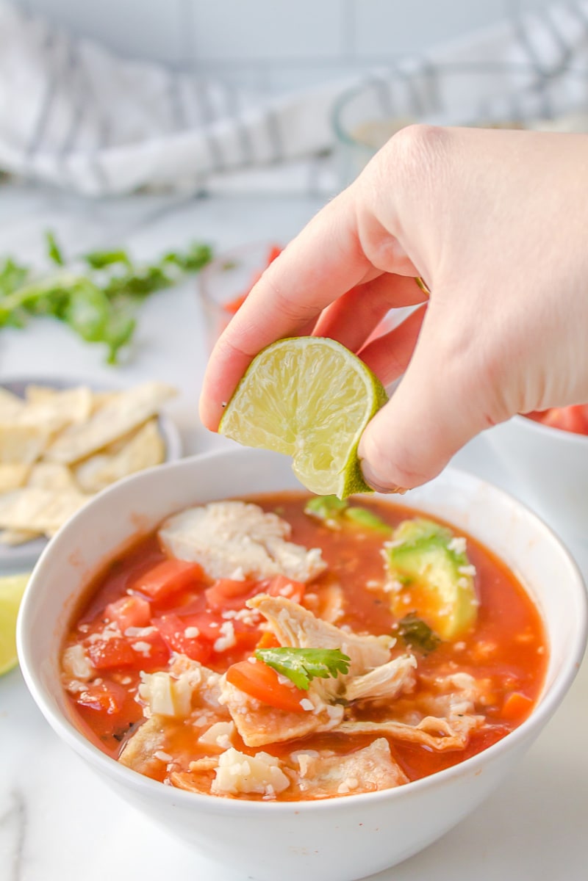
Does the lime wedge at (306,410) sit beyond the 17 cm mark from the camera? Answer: yes
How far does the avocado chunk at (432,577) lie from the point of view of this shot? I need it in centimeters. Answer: It's roughly 44.8 cm from the lens.
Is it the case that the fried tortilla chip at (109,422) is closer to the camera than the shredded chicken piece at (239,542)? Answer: no
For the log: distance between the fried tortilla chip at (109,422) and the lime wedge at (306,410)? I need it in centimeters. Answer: About 18.0 cm apart.
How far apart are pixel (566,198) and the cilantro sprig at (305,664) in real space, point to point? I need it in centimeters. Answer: Around 14.3 cm, point to point.
